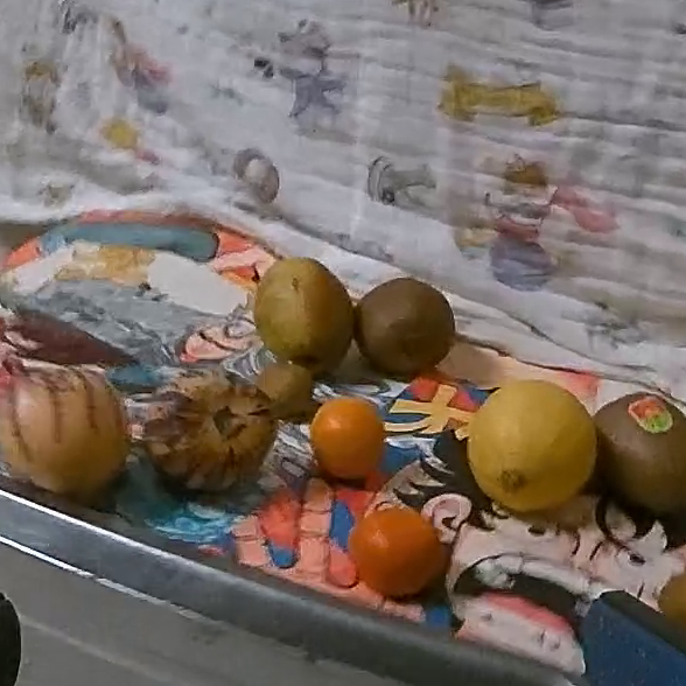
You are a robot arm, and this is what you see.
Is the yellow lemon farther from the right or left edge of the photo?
Left.
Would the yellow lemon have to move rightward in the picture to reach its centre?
No.
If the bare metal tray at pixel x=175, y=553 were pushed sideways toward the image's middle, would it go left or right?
Right.
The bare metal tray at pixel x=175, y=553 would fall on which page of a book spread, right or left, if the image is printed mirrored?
Right.
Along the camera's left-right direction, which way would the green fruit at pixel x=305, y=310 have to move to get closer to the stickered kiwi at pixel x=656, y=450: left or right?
Right.
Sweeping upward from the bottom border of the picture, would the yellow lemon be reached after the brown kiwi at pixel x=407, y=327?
No.
